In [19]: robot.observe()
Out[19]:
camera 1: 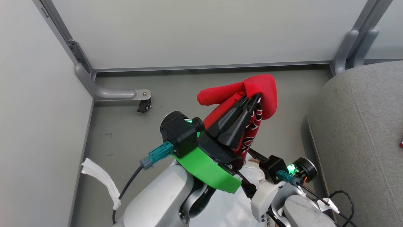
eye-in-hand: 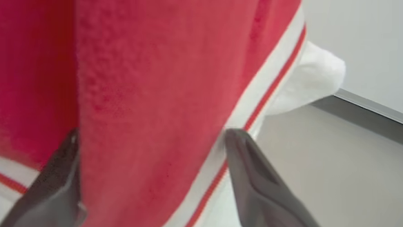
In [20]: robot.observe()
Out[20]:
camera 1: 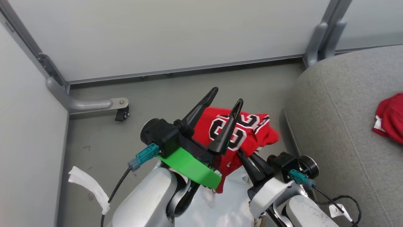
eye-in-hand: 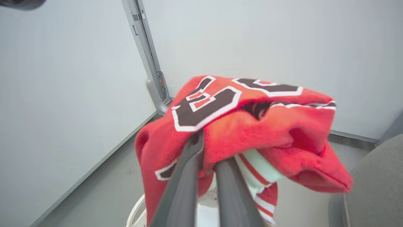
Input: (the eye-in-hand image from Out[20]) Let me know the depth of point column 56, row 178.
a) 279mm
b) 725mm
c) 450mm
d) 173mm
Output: c)
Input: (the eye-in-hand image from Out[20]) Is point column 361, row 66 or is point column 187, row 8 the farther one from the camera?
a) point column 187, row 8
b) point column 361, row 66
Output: a)
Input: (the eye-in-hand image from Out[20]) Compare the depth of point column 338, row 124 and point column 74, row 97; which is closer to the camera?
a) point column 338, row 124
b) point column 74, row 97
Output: b)
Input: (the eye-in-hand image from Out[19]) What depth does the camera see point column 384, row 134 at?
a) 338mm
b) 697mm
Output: b)
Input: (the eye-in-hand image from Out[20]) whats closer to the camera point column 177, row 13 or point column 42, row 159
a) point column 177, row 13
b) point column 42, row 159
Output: b)
